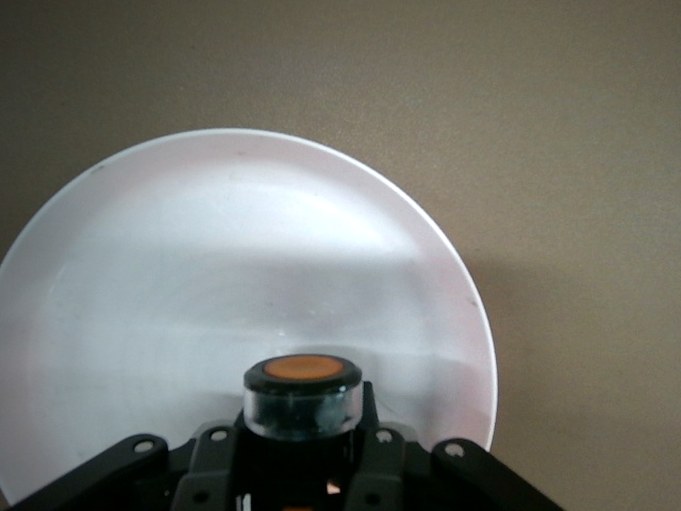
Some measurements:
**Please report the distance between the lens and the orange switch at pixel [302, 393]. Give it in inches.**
About 4 in.

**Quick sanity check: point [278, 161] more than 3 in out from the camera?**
Yep.

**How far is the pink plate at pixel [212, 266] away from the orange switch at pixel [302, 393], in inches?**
About 3 in.

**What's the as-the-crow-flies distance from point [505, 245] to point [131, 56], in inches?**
About 6 in.

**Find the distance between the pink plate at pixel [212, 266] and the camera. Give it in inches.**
About 6 in.

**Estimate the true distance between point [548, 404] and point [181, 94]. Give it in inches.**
About 7 in.

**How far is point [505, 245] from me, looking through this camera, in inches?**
About 6 in.

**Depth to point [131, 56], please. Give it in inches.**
About 6 in.

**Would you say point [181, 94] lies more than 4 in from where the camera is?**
Yep.

